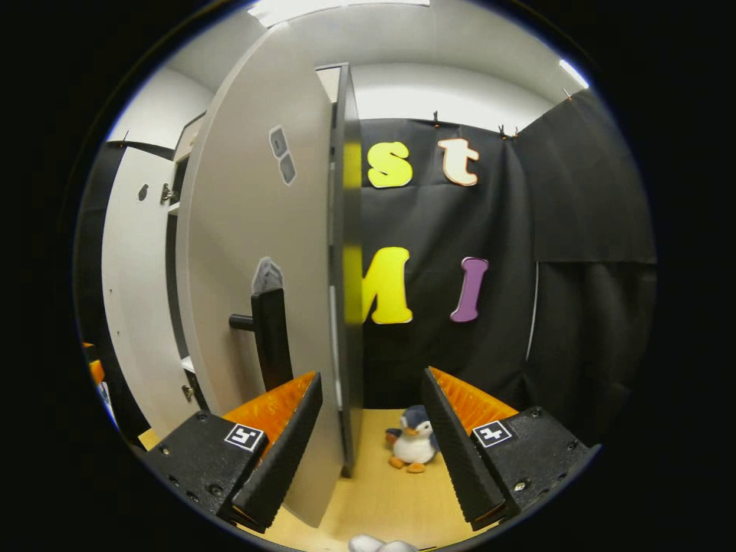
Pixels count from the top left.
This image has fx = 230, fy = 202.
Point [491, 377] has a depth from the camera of 0.849 meters.
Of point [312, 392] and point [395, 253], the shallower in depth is point [312, 392].
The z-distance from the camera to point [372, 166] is 0.818 meters.
